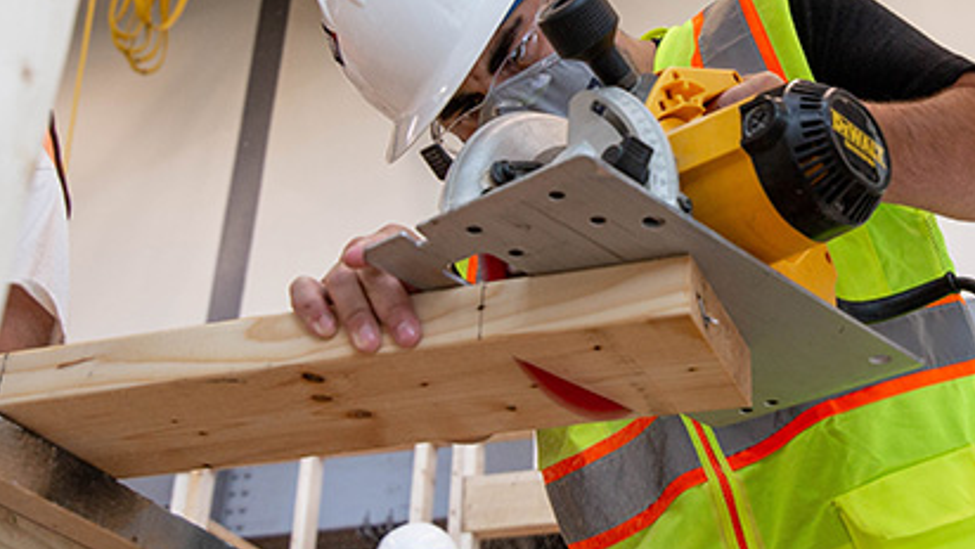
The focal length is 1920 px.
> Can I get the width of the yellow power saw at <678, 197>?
Around 207mm.
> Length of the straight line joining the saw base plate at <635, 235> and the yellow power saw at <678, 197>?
Around 96mm.
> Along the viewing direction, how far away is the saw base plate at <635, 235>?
Around 1059mm.
